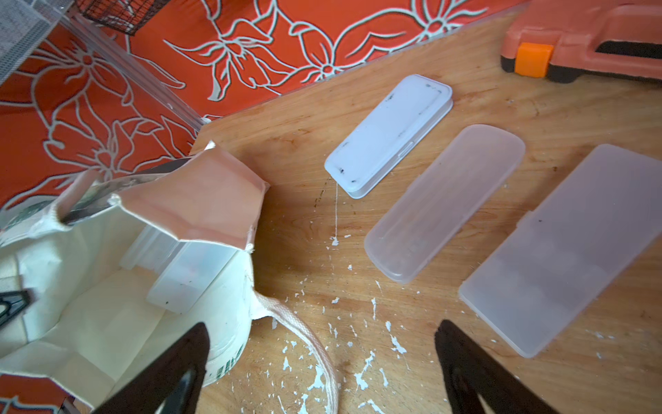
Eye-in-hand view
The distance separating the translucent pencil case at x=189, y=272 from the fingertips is 36.8 cm.
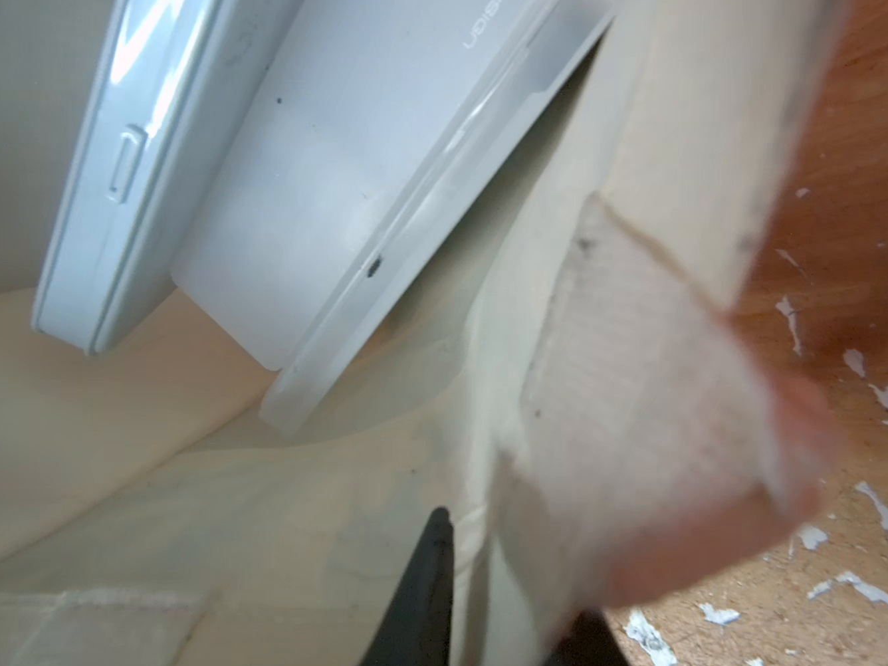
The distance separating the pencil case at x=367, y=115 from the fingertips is 14.0 cm.
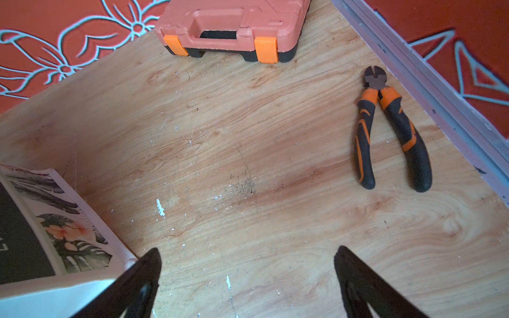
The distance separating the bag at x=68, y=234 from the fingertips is 26.9 cm.
